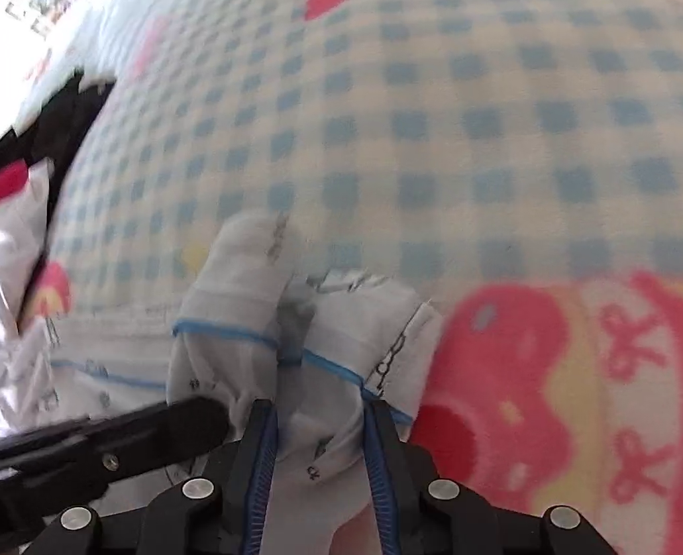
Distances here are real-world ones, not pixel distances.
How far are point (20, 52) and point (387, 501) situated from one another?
285.8 centimetres

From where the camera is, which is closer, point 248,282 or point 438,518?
point 438,518

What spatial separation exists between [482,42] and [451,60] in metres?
0.019

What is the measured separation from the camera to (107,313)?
0.711 ft

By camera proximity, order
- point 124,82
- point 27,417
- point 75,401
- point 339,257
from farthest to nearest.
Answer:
1. point 124,82
2. point 27,417
3. point 75,401
4. point 339,257

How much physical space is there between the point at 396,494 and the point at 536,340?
0.071 meters

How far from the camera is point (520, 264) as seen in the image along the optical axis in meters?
0.126

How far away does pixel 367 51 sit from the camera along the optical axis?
0.609ft

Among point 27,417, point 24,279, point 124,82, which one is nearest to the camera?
point 27,417

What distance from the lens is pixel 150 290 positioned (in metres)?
0.205

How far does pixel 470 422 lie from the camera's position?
0.384 ft

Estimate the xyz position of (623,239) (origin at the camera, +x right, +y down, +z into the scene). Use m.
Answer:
(0.091, -0.014, 0.109)

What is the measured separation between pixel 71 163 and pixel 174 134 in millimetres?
201

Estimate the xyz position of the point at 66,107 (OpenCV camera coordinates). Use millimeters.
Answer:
(-343, -226, 402)

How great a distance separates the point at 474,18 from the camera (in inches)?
6.47

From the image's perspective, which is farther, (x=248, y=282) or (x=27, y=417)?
(x=27, y=417)

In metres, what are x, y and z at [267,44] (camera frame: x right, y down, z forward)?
(-0.045, -0.154, 0.234)

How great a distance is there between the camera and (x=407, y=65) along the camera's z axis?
0.171 metres

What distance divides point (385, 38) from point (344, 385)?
0.172m

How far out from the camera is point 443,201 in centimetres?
14.4

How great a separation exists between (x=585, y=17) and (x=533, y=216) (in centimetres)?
11.4

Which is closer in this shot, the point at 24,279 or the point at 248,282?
the point at 248,282

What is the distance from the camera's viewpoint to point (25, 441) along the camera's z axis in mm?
115
